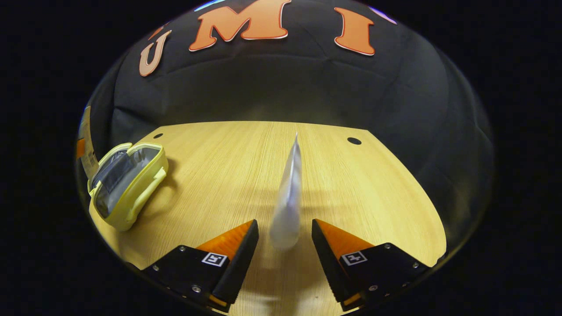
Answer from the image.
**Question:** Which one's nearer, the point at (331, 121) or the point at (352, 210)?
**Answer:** point at (352, 210)

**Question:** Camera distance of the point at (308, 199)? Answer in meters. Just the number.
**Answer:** 0.246

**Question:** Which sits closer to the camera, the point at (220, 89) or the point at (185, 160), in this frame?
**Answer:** point at (185, 160)

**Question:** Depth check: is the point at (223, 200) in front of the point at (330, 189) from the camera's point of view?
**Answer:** yes

